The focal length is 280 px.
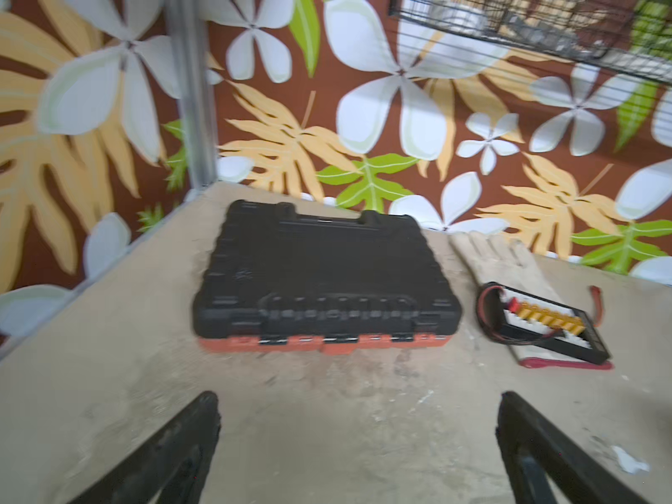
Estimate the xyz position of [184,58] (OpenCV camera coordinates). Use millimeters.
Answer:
(-226, -274, 444)

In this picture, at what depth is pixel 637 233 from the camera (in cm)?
48.4

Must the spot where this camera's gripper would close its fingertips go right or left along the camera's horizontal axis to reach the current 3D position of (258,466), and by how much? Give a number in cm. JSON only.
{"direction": "left", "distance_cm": 6.4}

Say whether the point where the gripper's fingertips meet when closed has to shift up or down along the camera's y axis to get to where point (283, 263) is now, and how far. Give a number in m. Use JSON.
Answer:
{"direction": "up", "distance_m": 0.039}

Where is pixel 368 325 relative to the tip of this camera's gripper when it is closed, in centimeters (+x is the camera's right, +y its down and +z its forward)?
(2.5, 1.6, 17.5)

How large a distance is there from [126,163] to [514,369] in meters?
0.546

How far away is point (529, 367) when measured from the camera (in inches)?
12.19

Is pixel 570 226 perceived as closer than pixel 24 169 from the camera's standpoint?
No

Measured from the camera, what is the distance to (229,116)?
0.510 metres

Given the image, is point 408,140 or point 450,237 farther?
point 450,237

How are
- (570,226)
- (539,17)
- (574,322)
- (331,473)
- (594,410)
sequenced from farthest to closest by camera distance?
1. (570,226)
2. (539,17)
3. (574,322)
4. (594,410)
5. (331,473)

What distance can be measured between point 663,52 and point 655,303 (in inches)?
14.28

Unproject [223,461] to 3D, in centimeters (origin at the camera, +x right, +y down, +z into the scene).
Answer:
(-8.2, 14.5, 21.9)

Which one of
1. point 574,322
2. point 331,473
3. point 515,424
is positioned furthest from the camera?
point 574,322

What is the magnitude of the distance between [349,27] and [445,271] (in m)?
0.363

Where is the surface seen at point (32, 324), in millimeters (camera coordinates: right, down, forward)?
(-321, 72, 329)

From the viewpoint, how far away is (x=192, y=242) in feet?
1.299

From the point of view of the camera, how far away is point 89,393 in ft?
0.801

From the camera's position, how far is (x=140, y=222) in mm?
451

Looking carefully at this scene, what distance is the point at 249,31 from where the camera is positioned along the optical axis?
433 millimetres

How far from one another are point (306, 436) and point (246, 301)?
0.117 meters

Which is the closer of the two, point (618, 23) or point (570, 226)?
point (618, 23)

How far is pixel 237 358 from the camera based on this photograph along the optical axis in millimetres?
280

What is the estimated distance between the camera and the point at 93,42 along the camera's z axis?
0.325m

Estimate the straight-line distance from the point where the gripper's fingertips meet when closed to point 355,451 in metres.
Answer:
0.172

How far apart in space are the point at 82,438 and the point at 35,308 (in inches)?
7.35

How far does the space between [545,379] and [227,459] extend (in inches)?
12.90
